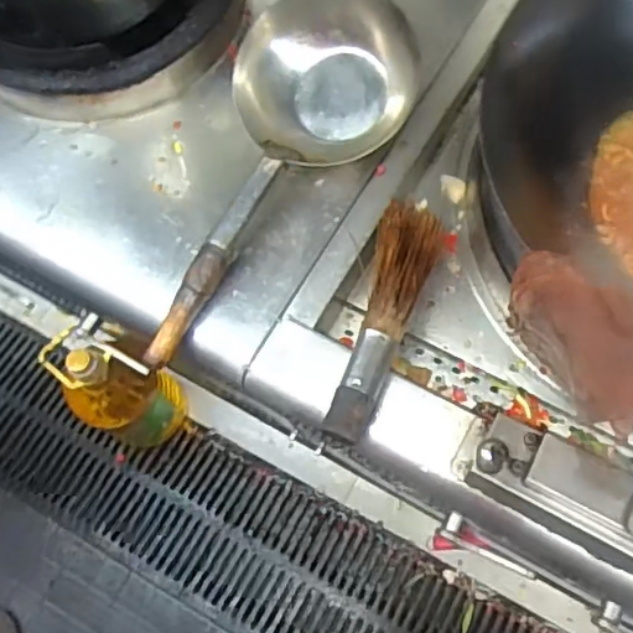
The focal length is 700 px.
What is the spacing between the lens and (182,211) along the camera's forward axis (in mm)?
794

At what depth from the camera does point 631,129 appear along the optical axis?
2.456 ft

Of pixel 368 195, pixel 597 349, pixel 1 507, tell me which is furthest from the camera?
pixel 1 507

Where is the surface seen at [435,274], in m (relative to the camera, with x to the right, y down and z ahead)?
(0.134, -0.048, 0.772)

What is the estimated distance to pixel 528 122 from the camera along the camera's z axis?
66.4 cm

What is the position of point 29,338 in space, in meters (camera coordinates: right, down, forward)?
(-0.640, 0.046, 1.679)

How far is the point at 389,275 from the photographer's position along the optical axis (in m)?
0.698

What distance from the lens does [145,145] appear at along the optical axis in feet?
2.741

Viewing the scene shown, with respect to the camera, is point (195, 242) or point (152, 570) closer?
point (195, 242)

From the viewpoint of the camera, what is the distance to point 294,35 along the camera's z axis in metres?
0.801

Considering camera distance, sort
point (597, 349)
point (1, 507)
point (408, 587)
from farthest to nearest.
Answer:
point (1, 507)
point (408, 587)
point (597, 349)

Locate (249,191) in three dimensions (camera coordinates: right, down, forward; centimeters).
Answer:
(-6.6, -13.0, 73.1)

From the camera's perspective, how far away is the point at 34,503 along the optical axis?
60.15 inches

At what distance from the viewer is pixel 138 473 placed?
152.1 cm

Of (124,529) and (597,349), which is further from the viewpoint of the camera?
(124,529)

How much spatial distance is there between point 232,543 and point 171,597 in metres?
0.147

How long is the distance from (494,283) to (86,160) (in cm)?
48.3

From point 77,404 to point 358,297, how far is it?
2.362ft

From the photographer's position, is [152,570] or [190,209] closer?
[190,209]

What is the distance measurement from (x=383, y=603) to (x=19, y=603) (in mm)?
693

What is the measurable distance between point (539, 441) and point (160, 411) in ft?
3.034

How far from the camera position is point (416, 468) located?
659 mm

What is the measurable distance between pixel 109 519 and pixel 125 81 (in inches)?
38.92
